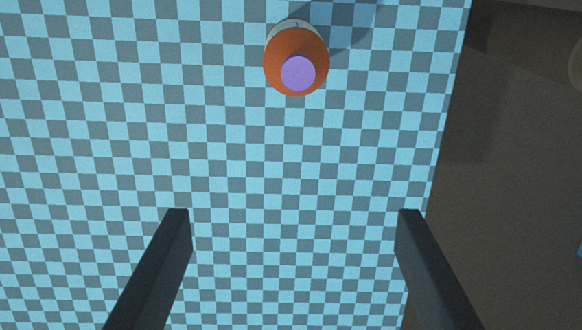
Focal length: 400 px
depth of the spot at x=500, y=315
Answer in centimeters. about 177.0 centimeters
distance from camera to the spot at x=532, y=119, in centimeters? about 137.3 centimeters
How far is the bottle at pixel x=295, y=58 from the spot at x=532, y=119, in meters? about 1.322 meters
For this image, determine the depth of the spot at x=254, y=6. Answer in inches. about 17.9 inches
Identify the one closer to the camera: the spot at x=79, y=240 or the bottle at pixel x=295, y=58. the bottle at pixel x=295, y=58
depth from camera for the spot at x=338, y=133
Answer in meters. about 0.523 meters
